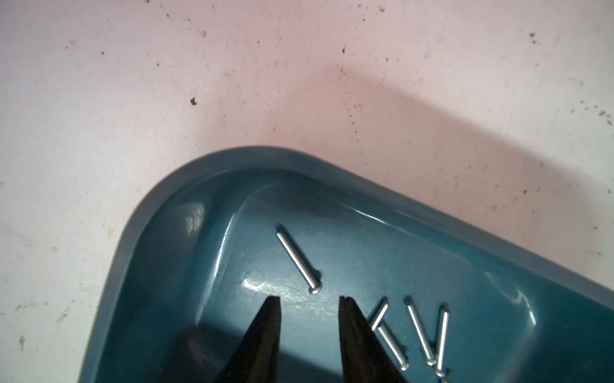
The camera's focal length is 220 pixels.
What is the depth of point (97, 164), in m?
0.127
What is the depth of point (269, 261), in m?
0.136
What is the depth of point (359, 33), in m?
0.119
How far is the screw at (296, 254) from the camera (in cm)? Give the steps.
True size ≈ 4.8 cm
Edges: (280, 227), (318, 292)
Size in pixels = sqrt((318 - 280)^2 + (292 - 227)^2) = 75 px
Distance = focal length * true size / size in pixels = 220 * 4.8 / 75 = 14.1 cm
